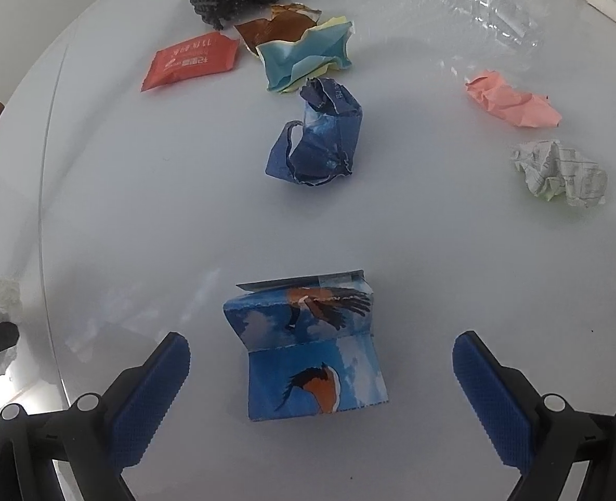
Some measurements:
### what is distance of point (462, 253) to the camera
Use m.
0.139 m

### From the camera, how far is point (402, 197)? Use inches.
6.1 in

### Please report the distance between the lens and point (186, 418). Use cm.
13.4 cm

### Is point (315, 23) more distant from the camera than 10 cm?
yep

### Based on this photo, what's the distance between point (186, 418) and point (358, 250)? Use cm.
11.8 cm

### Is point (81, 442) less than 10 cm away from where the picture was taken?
yep

